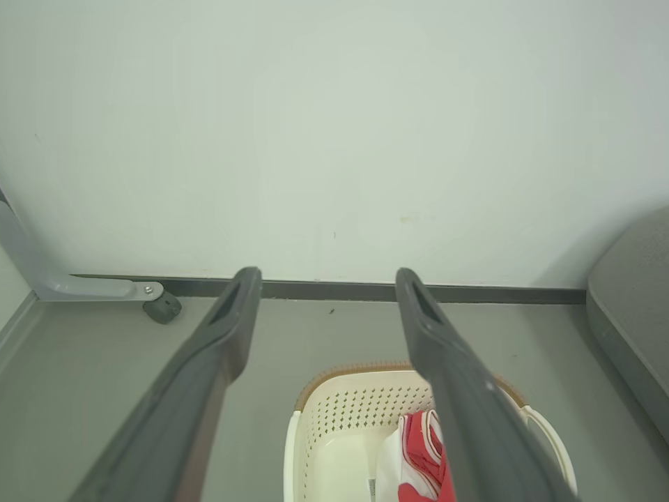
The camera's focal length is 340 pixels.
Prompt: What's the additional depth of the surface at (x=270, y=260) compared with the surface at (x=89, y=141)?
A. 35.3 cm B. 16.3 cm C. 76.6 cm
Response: B

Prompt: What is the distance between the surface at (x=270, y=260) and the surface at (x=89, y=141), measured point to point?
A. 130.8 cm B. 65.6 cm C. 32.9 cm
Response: C

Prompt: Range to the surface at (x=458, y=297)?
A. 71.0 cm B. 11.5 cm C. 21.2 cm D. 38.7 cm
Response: A

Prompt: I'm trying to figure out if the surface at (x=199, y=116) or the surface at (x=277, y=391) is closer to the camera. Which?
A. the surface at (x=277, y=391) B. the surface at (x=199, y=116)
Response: B

